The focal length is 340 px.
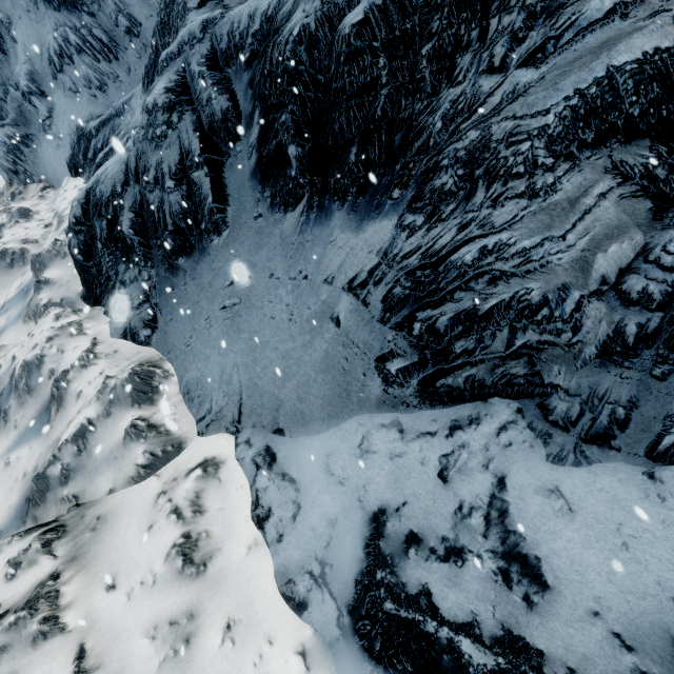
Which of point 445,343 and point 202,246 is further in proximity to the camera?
point 202,246

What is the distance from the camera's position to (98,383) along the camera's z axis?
5.47 meters

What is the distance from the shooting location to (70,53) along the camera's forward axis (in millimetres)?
14938

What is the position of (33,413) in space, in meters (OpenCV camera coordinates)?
(-5.32, 1.34, 5.91)

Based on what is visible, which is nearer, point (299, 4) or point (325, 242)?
point (325, 242)

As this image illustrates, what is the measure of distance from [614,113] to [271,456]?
497 centimetres

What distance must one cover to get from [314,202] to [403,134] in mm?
1587

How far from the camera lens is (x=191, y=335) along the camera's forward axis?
5.75 metres

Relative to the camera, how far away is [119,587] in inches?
141

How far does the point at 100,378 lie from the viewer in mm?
5570

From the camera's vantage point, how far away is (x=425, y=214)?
12.7 feet

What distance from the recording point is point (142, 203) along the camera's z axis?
7062mm

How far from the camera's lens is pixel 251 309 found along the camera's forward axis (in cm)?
528

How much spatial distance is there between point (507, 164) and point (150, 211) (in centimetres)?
658

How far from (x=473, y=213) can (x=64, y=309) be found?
796cm

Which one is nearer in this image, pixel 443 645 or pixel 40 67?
pixel 443 645

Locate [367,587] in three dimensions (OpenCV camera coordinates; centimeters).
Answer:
(27, 222, 300)

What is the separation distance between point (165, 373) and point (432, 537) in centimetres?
456

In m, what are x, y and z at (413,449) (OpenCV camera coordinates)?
(0.80, 1.18, 3.55)

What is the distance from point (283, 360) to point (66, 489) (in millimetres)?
3467

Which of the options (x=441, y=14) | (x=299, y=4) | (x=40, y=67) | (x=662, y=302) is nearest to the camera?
(x=662, y=302)

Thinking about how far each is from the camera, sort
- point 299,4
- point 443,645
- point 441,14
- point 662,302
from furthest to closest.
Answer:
point 299,4, point 441,14, point 662,302, point 443,645

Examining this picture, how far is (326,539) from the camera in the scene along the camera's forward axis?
3578mm
